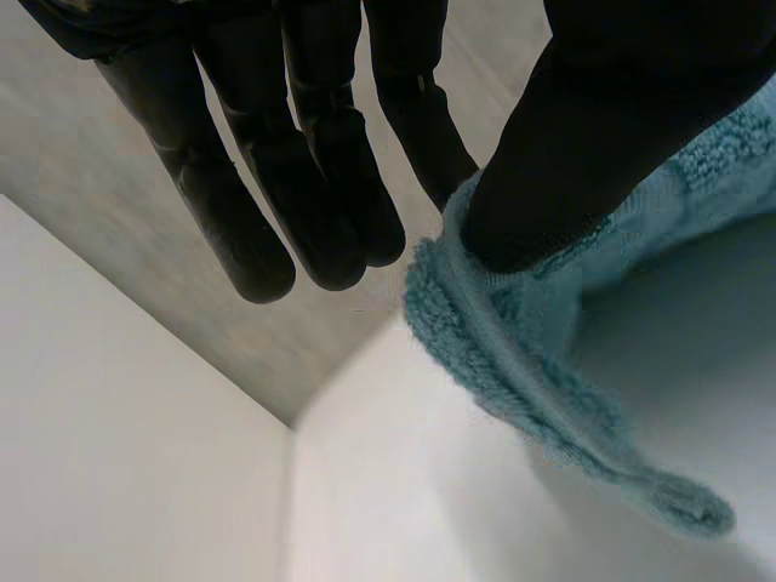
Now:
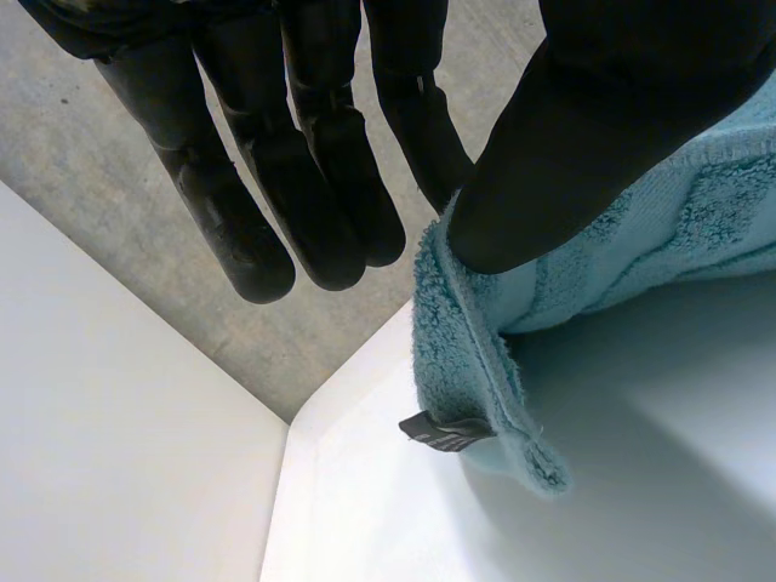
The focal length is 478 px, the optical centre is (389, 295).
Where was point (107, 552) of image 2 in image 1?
[153, 543]
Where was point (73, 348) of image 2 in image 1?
[98, 361]
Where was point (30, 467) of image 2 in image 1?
[80, 470]
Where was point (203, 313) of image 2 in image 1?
[208, 325]
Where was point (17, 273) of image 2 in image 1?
[42, 292]
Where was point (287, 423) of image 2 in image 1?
[290, 428]
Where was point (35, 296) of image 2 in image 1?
[60, 313]
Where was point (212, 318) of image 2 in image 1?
[217, 329]
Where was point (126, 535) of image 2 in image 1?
[166, 528]
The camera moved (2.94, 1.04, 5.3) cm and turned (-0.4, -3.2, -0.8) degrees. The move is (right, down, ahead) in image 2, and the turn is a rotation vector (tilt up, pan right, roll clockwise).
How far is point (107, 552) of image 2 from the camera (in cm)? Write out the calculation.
Match in image 1: (153, 543)
Lens distortion: small
Corrected for the turn = (153, 543) rotated by (0.4, 3.2, 0.8) degrees = (183, 529)
Parallax in x = 183 - 107 = 76 px
Pixels from centre = 183 - 389 = -206 px
Depth = (focal length * move right - pixels from centre * move ahead) / parallax = (478 * 2.94 - (-206) * 5.3) / 76 = (1405.32 - (-1091.8)) / 76 = 2497.12 / 76 = 32.9 cm
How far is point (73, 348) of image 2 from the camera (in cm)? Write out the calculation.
Match in image 1: (98, 361)
Lens distortion: small
Corrected for the turn = (98, 361) rotated by (0.4, 3.2, 0.8) degrees = (133, 352)
Parallax in x = 133 - 73 = 60 px
Pixels from centre = 133 - 389 = -256 px
Depth = (focal length * move right - pixels from centre * move ahead) / parallax = (478 * 2.94 - (-256) * 5.3) / 60 = (1405.32 - (-1356.8)) / 60 = 2762.12 / 60 = 46.0 cm
